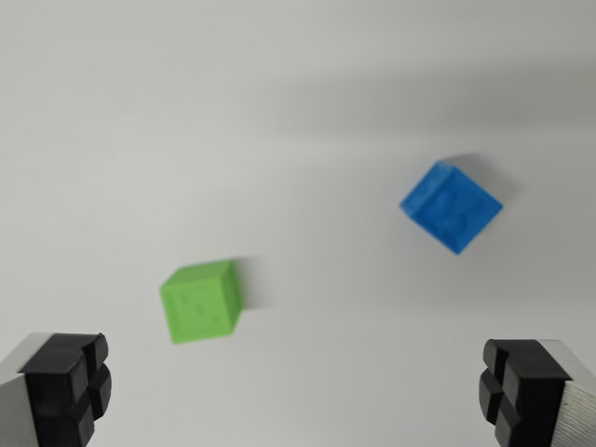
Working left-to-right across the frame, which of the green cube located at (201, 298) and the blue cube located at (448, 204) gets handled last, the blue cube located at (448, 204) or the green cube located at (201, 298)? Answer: The blue cube
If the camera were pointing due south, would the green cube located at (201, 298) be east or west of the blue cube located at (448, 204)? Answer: East
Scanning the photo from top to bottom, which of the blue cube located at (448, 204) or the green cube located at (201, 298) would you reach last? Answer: The green cube
